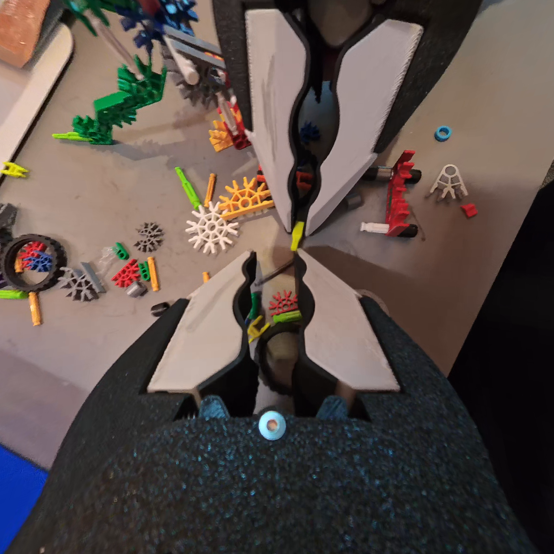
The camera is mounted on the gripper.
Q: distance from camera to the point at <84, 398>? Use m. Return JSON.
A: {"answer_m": 0.16}
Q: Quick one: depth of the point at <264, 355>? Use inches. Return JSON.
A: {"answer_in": 6}
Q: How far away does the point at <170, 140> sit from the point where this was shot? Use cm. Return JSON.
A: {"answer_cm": 18}
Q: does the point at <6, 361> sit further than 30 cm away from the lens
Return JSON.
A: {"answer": false}
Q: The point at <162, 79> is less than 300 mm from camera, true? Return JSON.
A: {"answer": true}
